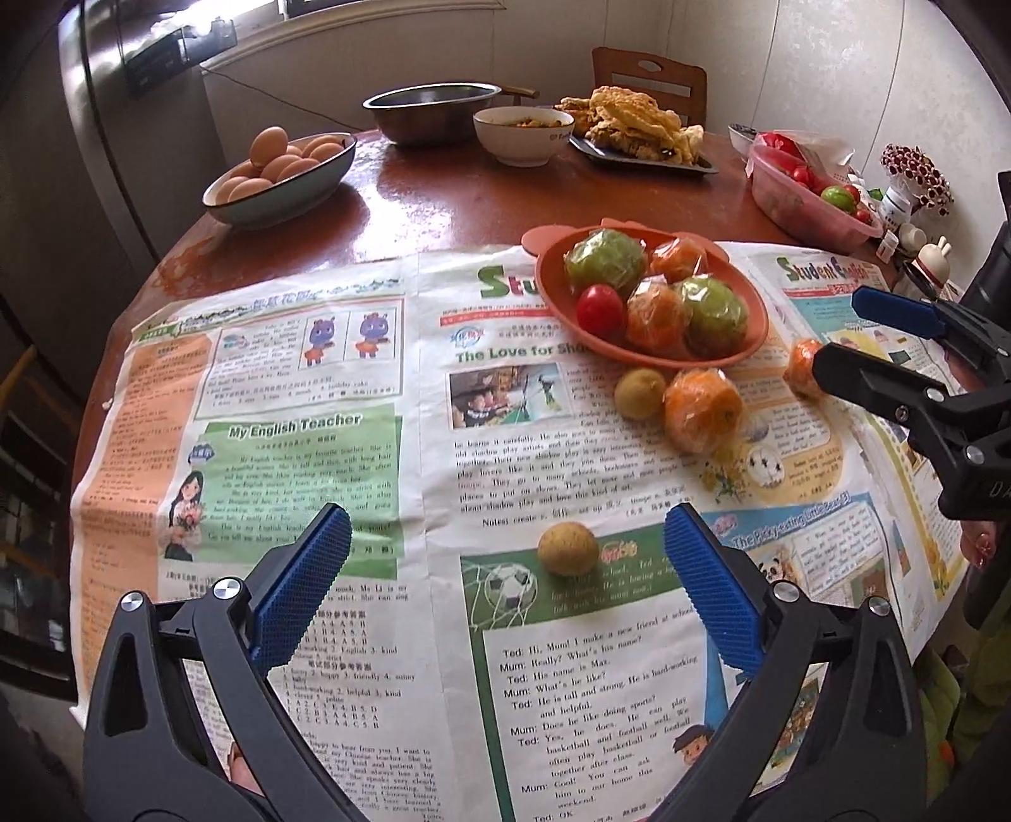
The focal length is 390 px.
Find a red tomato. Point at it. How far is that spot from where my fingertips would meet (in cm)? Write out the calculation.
Where the fingertips would meet: at (504, 506), depth ≈ 13.1 cm
Red tomato: at (598, 306), depth ≈ 20.4 cm
Forward = object depth − fingertip depth = 20.4 − 13.1 = 7.3 cm
Right of the fingertips ≈ 5.1 cm
Down from the fingertips ≈ -8.8 cm
Distance = √(forward² + right² + down²) = √(7.3² + 5.1² + (-8.8)²) = 12.5 cm
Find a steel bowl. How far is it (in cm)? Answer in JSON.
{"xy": [419, 115], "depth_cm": 36.5}
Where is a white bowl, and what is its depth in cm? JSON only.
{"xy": [524, 147], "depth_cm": 34.6}
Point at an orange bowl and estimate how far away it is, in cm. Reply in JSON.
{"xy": [553, 281], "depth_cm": 22.7}
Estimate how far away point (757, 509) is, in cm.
16.5
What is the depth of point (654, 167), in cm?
39.3
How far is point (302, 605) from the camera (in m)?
0.077
